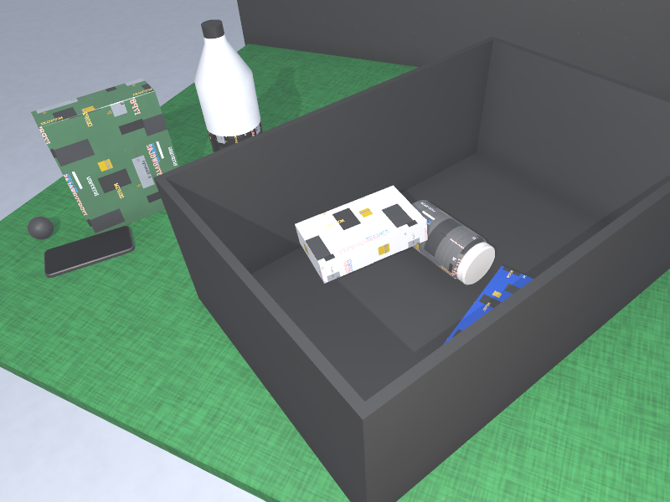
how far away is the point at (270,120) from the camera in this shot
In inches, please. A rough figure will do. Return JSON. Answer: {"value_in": 45}
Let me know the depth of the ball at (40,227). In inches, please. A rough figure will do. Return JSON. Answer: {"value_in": 34}
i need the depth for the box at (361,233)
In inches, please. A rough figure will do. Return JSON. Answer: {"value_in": 28}
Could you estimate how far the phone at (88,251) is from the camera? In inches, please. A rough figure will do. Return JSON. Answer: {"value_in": 33}
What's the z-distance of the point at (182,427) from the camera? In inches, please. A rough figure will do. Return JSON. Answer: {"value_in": 24}
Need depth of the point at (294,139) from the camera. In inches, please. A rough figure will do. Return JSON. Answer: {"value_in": 28}
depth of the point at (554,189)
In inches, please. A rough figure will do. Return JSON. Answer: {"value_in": 35}
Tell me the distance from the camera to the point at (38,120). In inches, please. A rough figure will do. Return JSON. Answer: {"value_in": 30}
